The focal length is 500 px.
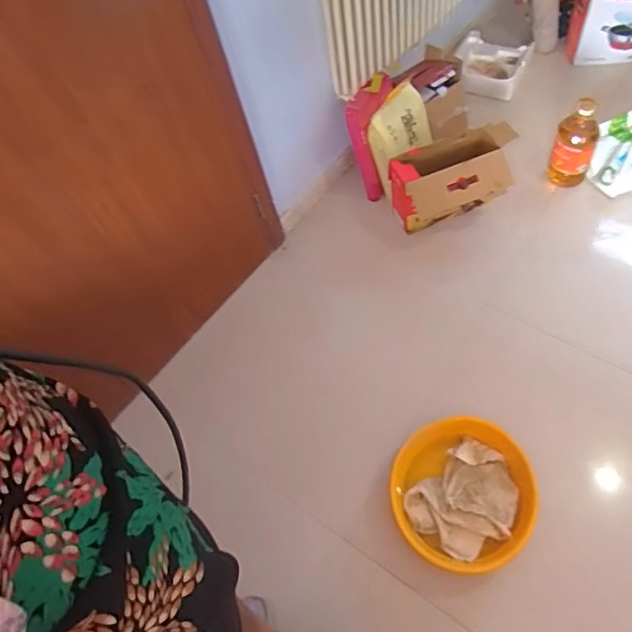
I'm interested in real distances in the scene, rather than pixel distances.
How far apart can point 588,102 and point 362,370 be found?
1.181 metres

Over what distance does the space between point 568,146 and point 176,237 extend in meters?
1.295

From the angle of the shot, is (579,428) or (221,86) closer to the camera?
(221,86)

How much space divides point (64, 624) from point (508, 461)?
1143 millimetres

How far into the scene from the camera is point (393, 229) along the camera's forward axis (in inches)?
69.83

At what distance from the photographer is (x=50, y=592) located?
250mm

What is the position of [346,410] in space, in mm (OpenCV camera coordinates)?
(122, 317, 1773)

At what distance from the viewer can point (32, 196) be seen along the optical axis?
3.662 ft

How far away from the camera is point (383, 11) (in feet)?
4.797

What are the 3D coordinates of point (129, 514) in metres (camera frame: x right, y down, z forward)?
(-0.093, 0.101, 0.291)

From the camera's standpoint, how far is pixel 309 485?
169.0 cm

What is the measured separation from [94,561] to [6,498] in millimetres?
63

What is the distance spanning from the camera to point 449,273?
171.1 cm

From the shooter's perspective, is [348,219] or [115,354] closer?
[115,354]

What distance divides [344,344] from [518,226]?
2.411 ft

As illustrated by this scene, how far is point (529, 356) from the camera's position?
5.248 ft

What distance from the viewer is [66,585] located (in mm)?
255

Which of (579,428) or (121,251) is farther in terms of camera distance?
(579,428)

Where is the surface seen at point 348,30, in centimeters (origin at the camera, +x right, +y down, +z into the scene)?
(10.4, -88.8, 147.3)

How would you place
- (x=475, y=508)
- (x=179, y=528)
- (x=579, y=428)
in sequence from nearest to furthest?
(x=179, y=528)
(x=475, y=508)
(x=579, y=428)

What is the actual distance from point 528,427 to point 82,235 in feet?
4.678

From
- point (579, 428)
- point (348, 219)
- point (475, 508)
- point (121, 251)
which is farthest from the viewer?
point (348, 219)

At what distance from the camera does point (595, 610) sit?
4.741 ft
